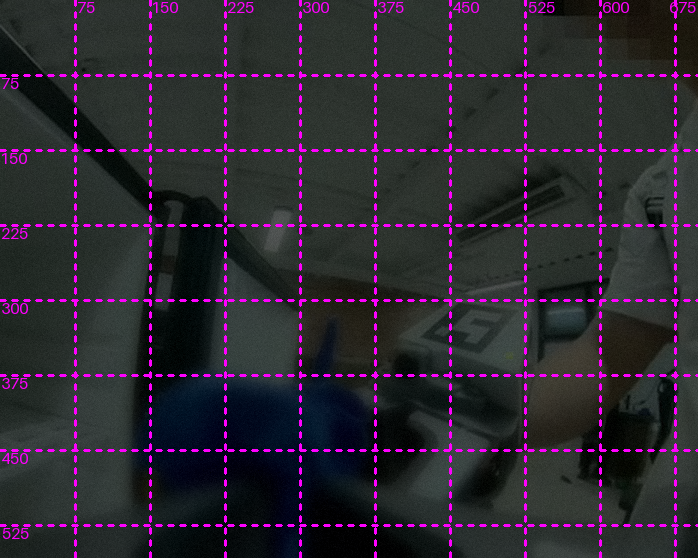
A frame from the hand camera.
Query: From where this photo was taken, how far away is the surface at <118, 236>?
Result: Its depth is about 0.18 metres.
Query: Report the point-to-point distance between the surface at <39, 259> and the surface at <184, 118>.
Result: They're about 2.38 metres apart.
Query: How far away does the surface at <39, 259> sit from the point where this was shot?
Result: The depth is 0.16 metres.
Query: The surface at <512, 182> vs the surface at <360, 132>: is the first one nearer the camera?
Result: no
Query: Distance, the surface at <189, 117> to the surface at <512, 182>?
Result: 2.94 metres
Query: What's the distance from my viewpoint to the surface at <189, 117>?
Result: Somewhere near 1.85 metres.
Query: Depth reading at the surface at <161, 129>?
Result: 1.90 metres or so.
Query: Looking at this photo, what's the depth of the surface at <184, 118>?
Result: Somewhere near 1.86 metres.
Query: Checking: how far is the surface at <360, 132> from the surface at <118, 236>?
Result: About 2.35 metres apart.
